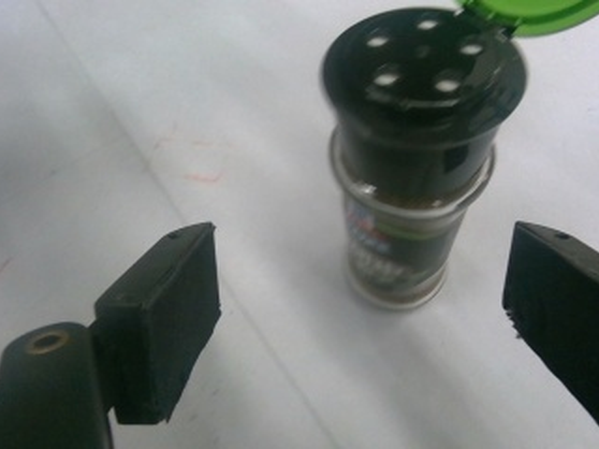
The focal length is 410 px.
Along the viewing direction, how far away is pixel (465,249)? 7 in
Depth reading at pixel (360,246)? 5 in
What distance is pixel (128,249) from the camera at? 8 in
